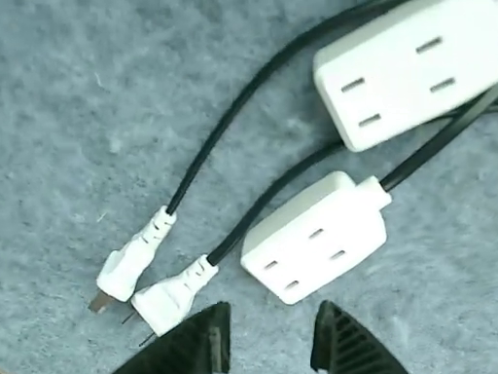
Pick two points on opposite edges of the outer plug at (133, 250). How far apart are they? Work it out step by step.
True size ≈ 4.9 cm
Endpoints: (98, 312), (158, 209)
Size in the image = √((158 − 98)² + (312 − 209)²) = 119 px
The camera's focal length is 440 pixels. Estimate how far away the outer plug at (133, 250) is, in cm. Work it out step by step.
Distance from the camera = focal length × true size ÷ size in the image = 440 × 4.9 ÷ 119 = 18.1 cm
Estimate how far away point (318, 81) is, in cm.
12.5
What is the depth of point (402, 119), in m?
0.129
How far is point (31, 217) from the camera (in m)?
0.177
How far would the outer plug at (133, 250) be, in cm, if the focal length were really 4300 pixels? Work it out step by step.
Distance from the camera = focal length × true size ÷ size in the image = 4300 × 4.9 ÷ 119 = 177.1 cm
